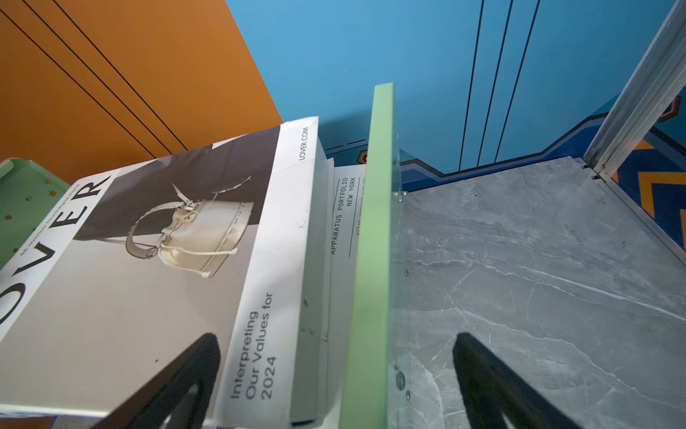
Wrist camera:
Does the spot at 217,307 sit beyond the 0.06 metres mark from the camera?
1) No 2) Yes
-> 2
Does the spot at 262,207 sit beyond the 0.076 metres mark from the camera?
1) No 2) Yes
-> 2
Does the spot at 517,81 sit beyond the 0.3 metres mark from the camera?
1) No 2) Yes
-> 2
